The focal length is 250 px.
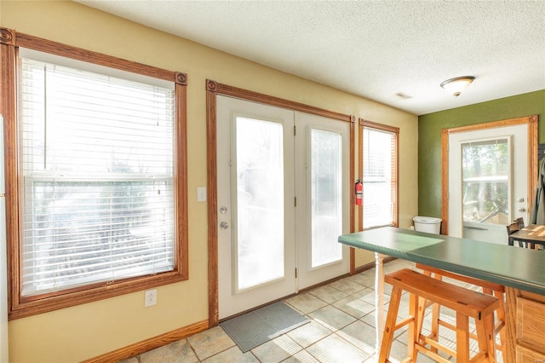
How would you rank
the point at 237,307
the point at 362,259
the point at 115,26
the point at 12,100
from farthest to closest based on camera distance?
the point at 362,259 > the point at 237,307 > the point at 115,26 > the point at 12,100

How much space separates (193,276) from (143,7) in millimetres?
2048

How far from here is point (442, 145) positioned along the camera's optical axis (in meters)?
4.20

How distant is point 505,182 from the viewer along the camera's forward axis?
354cm

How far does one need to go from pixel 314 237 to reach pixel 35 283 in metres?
2.44

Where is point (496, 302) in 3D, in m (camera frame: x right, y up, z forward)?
(1.15, -0.62, 1.29)

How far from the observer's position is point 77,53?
66.1 inches

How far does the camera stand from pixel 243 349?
1938 millimetres

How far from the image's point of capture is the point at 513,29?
6.39 feet

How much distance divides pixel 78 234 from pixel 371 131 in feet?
12.0

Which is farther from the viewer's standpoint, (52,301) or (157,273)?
(157,273)

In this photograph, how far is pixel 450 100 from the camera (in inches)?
146

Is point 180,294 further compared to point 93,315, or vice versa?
point 180,294

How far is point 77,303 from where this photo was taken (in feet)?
5.48

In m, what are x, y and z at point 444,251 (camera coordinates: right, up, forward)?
(0.97, -0.39, 1.41)

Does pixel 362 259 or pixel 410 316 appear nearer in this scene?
pixel 410 316

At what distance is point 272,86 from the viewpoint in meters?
2.65

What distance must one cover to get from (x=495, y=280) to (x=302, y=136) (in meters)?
2.10

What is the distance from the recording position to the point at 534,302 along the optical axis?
108 centimetres

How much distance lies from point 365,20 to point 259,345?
2608mm

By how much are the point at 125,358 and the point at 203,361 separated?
567mm

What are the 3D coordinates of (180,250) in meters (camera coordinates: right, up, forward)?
(-0.76, -0.57, 2.05)

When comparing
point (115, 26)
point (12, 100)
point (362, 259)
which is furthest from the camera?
point (362, 259)
